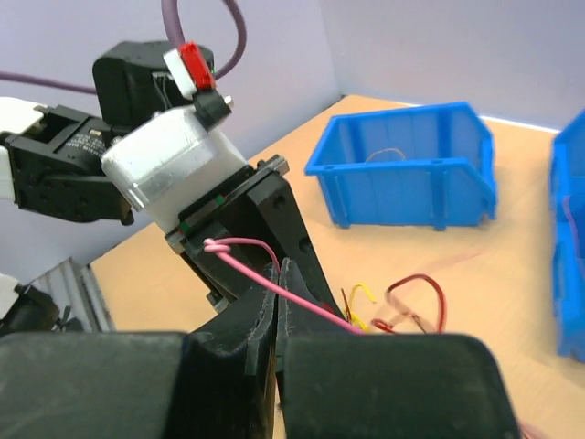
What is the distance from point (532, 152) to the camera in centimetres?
55.7

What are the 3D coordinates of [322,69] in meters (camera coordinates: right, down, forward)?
(0.070, -0.378, 0.895)

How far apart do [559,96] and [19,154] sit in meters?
0.687

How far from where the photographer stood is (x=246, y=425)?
6.2 cm

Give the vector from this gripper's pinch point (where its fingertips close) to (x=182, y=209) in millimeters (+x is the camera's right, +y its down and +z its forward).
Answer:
(-54, -26, 41)

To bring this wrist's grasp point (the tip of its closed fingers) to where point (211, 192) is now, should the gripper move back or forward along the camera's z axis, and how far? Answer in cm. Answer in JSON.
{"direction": "forward", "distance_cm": 4.7}

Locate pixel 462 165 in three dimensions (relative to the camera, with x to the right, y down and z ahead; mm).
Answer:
(192, -64, 410)

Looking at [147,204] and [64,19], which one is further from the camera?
[64,19]

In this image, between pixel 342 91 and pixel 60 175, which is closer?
pixel 60 175

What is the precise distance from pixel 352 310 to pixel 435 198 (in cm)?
17.5

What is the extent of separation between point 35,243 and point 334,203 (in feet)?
1.865

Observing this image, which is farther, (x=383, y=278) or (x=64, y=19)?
(x=64, y=19)

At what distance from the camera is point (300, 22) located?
80.9 centimetres

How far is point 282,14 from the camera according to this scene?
0.778 meters

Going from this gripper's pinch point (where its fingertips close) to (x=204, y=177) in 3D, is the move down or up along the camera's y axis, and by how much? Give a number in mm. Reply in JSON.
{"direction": "up", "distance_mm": 42}

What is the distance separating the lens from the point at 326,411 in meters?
0.030

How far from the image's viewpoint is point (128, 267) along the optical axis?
63.5 cm

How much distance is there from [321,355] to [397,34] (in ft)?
2.649

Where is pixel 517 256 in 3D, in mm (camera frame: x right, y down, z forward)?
(267, 41, 427)

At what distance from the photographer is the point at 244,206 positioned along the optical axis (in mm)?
202

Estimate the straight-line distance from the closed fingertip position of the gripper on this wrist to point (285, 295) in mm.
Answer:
48

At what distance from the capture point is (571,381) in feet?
1.041

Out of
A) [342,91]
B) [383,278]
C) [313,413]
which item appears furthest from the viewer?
[342,91]

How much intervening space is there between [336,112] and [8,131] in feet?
2.309

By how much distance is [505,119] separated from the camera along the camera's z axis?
0.640 m

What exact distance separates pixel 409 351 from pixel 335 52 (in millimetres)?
955

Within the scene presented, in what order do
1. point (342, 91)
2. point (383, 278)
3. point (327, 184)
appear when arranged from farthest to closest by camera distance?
point (342, 91) → point (327, 184) → point (383, 278)
